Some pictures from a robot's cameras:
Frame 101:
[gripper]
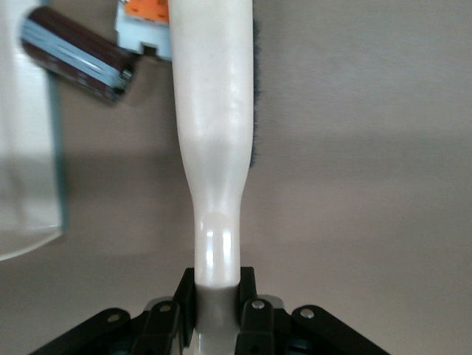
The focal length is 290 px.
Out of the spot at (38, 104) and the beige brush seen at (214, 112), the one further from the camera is the spot at (38, 104).
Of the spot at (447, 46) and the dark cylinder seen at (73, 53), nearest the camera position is the dark cylinder seen at (73, 53).
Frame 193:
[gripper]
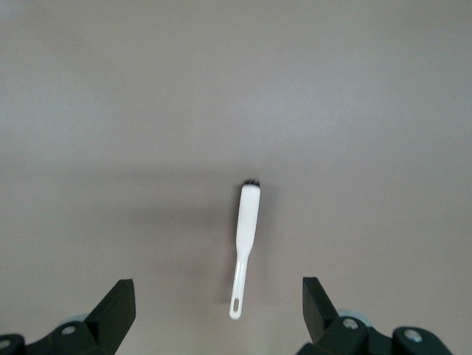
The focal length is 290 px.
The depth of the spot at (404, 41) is 573 millimeters.
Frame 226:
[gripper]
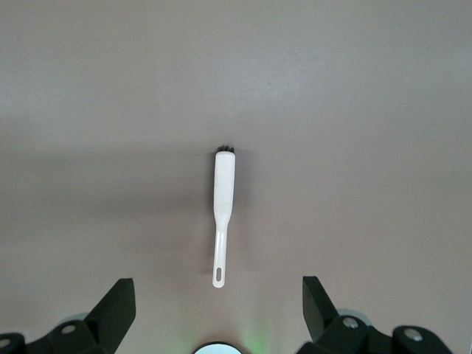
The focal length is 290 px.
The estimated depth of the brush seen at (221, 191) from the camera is 572 millimeters.
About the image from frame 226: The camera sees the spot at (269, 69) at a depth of 564 millimeters.
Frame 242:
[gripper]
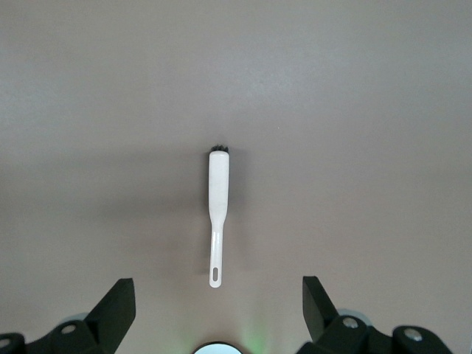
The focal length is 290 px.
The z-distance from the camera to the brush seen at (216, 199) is 575 millimeters.
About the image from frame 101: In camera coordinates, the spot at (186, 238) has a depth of 199 millimeters.
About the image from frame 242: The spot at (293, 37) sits 551 millimeters from the camera.
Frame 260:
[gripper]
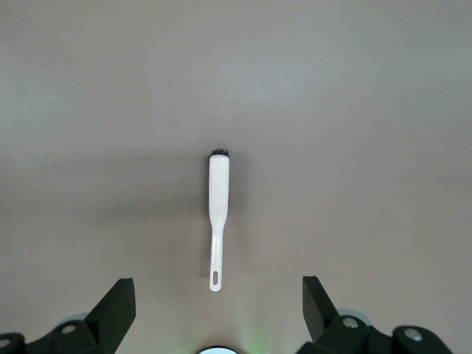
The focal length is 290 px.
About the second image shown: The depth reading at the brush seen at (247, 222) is 597 millimeters.
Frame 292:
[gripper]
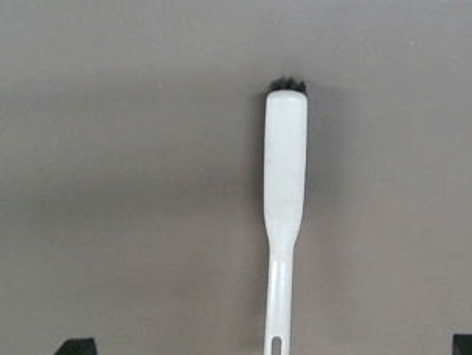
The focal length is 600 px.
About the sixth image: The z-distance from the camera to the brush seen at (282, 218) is 585 millimeters.
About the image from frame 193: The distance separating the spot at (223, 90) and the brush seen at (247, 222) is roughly 284 millimeters.
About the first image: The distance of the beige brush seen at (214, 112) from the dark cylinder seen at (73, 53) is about 91 millimeters.
